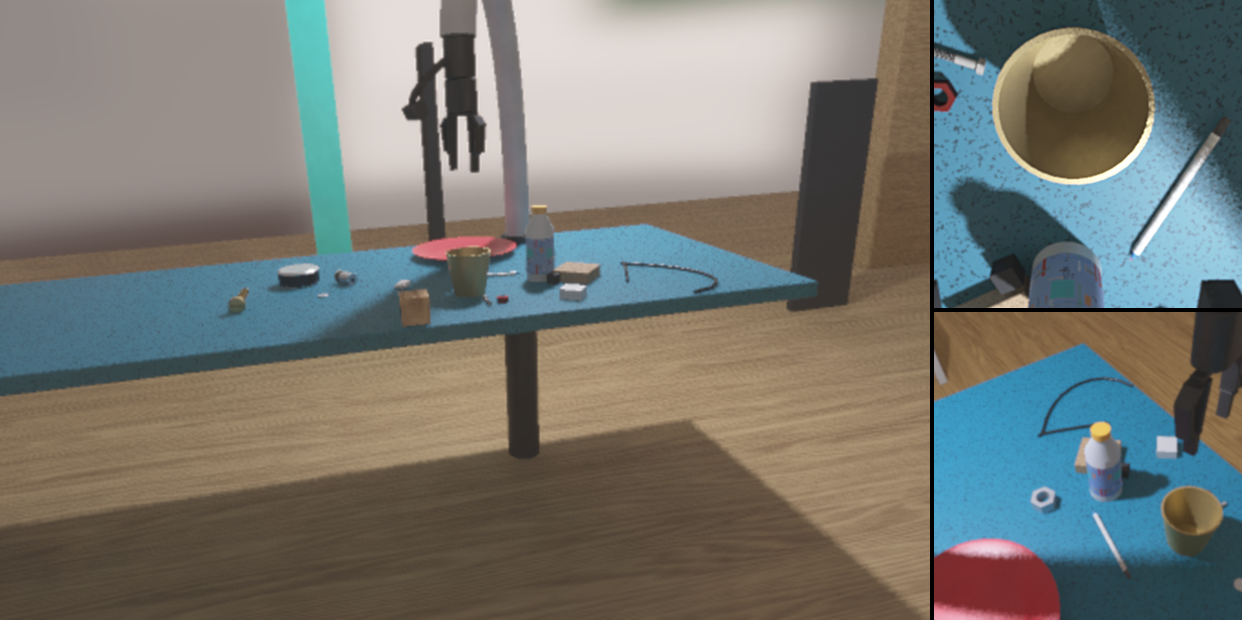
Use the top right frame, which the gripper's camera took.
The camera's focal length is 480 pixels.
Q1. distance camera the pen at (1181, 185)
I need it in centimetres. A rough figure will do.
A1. 36 cm.

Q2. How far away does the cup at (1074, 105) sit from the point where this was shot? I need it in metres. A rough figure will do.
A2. 0.33 m.

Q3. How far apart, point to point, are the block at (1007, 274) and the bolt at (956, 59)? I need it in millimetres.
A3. 166 mm.

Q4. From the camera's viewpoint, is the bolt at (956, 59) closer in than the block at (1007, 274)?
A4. Yes.

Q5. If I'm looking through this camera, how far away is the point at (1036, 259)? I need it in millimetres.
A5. 384 mm.

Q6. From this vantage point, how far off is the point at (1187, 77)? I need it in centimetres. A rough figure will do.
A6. 33 cm.

